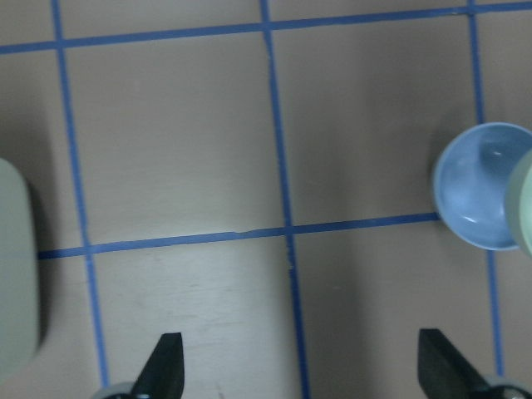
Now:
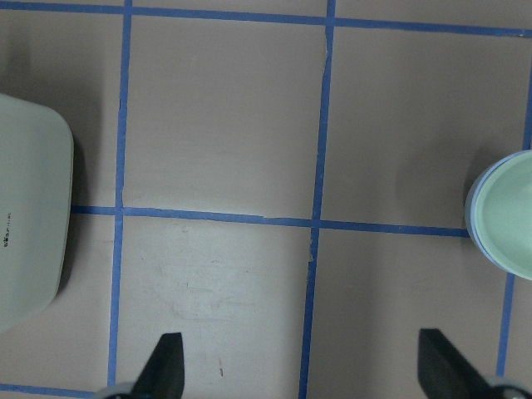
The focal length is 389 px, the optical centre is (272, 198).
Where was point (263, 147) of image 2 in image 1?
[223, 162]
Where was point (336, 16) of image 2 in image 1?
[271, 20]
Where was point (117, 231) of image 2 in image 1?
[89, 271]
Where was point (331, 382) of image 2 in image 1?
[331, 386]
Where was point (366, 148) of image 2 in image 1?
[326, 147]
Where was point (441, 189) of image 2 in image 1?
[407, 175]
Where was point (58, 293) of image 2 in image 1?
[40, 344]
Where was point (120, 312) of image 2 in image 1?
[106, 353]
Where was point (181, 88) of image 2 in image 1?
[130, 116]
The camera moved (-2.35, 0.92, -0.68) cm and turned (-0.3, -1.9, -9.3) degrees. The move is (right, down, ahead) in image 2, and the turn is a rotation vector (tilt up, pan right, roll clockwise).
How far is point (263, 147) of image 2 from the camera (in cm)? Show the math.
In image 1: (223, 162)
Lens distortion: small
Corrected for the turn = (223, 162) rotated by (0.3, 1.9, 9.3) degrees = (243, 154)
Shift in x = 243 − 263 = -20 px
Pixels from centre = 243 − 272 = -29 px
Depth = (focal length × move right − pixels from centre × move ahead) / shift = (389 × (-2.35) − (-29) × (-0.68)) / (-20) = (-914.15 − 19.72) / (-20) = -933.87 / (-20) = 46.7 cm
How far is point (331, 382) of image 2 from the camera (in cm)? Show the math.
In image 1: (331, 386)
Lens distortion: small
Corrected for the turn = (331, 386) rotated by (0.3, 1.9, 9.3) degrees = (313, 392)
Shift in x = 313 − 331 = -18 px
Pixels from centre = 313 − 272 = 41 px
Depth = (focal length × move right − pixels from centre × move ahead) / shift = (389 × (-2.35) − 41 × (-0.68)) / (-18) = (-914.15 − (-27.88)) / (-18) = -886.27 / (-18) = 49.2 cm
